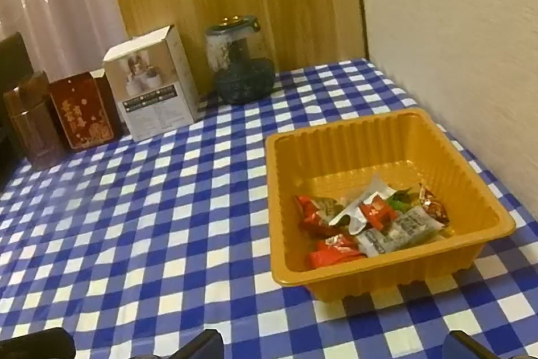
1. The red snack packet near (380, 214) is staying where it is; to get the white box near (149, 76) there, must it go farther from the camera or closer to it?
closer
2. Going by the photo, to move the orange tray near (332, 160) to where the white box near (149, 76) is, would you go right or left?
left
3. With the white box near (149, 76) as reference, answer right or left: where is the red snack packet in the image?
right
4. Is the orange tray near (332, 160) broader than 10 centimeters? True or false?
true
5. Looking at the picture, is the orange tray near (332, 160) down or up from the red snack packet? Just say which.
up
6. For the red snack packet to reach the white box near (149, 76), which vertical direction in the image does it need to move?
up
